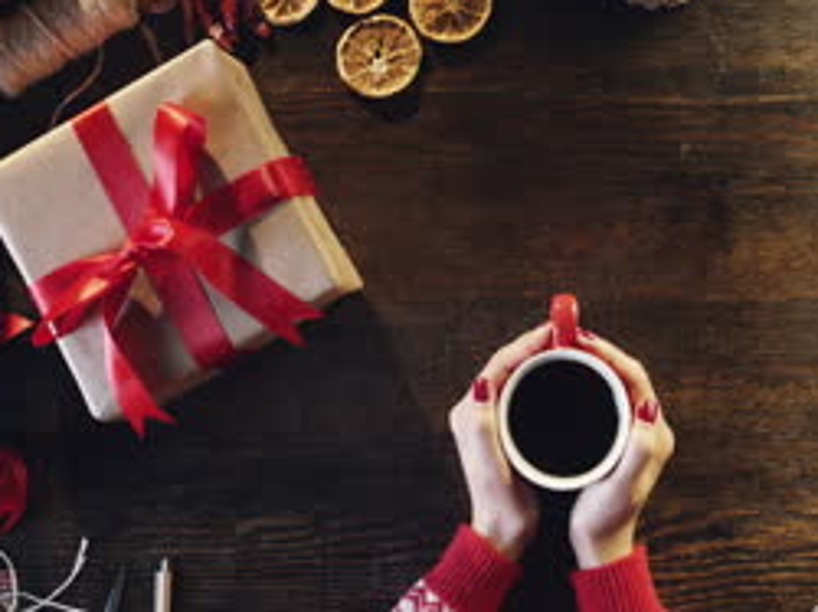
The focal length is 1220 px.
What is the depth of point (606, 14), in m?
0.903
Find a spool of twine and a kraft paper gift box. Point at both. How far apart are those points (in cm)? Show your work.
Spool of twine: at (76, 14), depth: about 85.1 cm
Kraft paper gift box: at (89, 220), depth: about 80.6 cm
Offset across the image: about 15.0 cm
Depth offset = 85.1 - 80.6 = 4.5 cm
Distance = sqrt(offset across the image^2 + depth offset^2) = sqrt(15.0^2 + 4.5^2) = 15.7 cm
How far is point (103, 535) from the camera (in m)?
0.895
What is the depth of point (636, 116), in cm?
89.8
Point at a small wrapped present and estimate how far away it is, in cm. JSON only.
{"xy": [165, 234], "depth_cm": 77.4}
